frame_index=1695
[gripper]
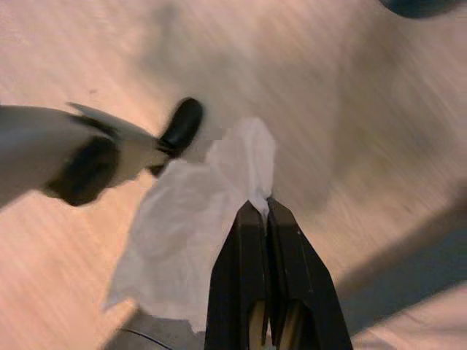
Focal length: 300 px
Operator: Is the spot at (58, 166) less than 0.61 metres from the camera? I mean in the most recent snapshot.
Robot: Yep.
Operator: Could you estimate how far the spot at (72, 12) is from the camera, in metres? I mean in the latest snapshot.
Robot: 0.631 metres.
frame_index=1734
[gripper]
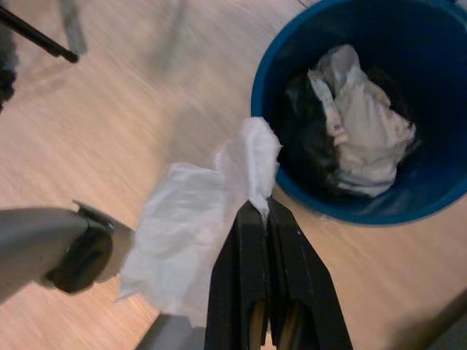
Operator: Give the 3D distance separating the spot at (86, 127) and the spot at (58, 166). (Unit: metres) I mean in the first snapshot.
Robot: 0.052 metres.
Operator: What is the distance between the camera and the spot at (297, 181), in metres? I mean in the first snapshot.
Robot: 0.600 metres.
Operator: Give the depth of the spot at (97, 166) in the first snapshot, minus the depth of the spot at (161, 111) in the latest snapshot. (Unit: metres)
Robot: -0.336 metres.
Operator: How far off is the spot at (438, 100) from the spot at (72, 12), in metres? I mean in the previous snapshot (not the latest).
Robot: 0.767 metres.
